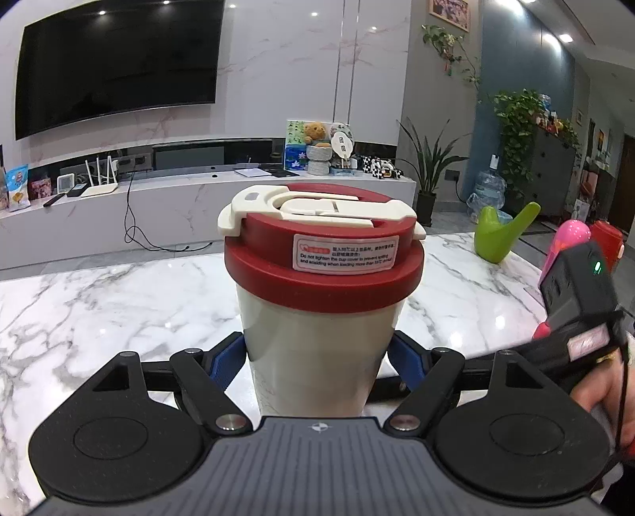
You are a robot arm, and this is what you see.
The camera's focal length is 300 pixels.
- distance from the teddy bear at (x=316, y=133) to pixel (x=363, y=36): 0.77 metres
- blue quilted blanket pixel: Not found
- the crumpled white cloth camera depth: Not in view
